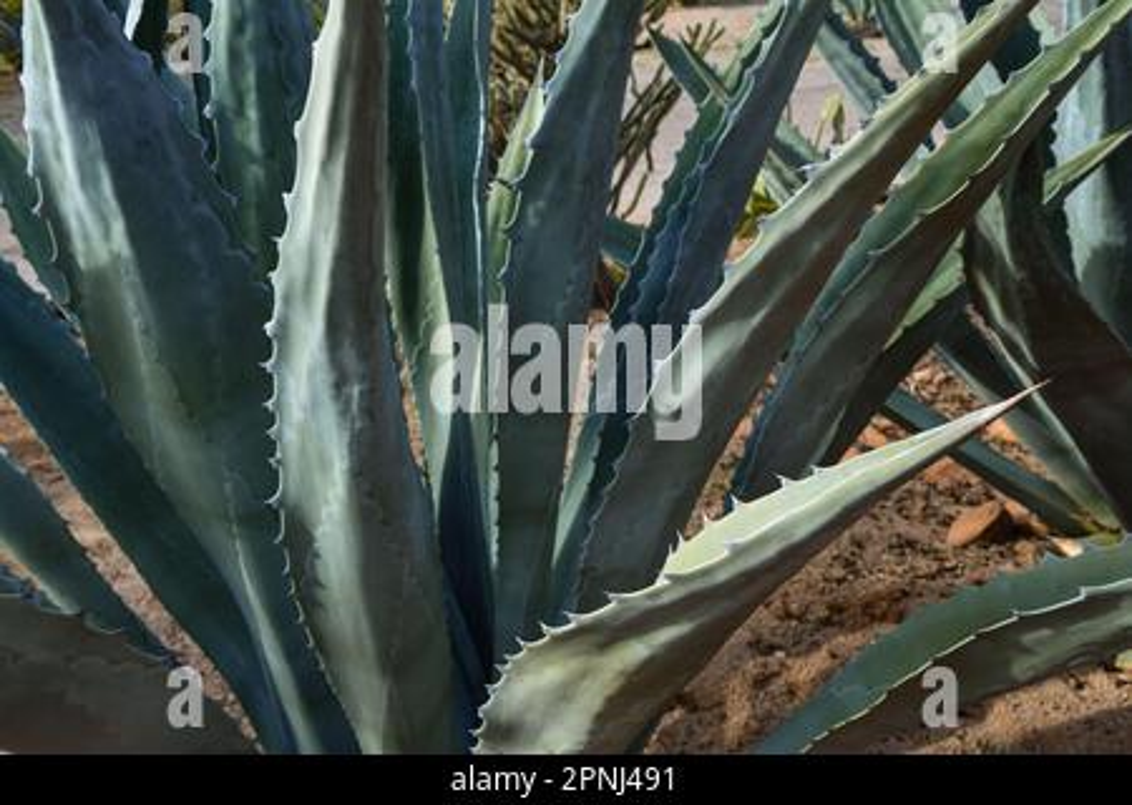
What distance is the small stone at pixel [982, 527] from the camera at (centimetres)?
315.3cm
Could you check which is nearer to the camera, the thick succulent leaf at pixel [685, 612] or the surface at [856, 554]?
the thick succulent leaf at pixel [685, 612]
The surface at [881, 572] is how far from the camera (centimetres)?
310.0cm
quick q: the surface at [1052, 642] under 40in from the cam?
no
